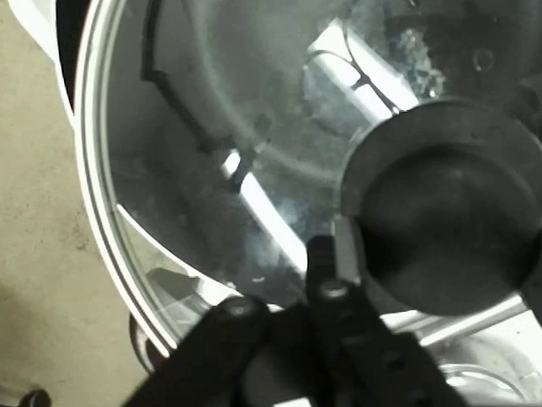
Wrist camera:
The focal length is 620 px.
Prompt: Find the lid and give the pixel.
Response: (292,95)

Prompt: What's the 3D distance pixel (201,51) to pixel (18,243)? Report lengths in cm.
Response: About 134.3 centimeters apart.

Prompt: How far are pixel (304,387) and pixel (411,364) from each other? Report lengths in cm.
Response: Just about 3.1 centimeters.

